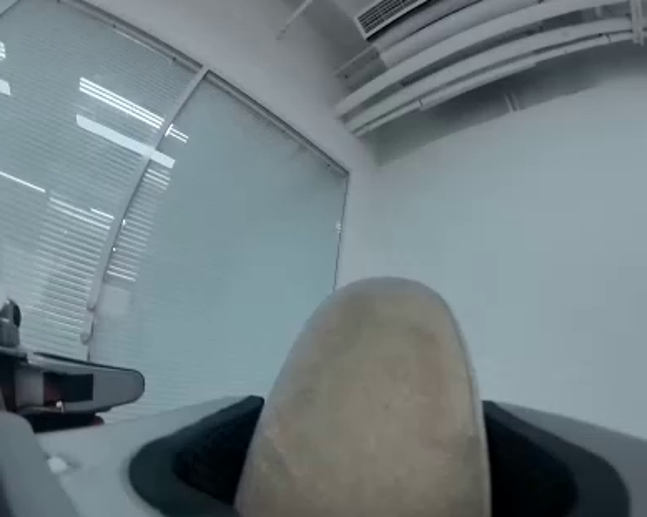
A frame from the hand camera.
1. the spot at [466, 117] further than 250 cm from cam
no
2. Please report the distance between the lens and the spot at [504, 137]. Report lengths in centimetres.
approximately 115.6 cm
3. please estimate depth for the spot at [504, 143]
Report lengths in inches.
approximately 45.2 in
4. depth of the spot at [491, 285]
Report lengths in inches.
approximately 39.8 in
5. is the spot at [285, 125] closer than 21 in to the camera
no
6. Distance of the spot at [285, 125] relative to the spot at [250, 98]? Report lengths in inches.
approximately 9.2 in
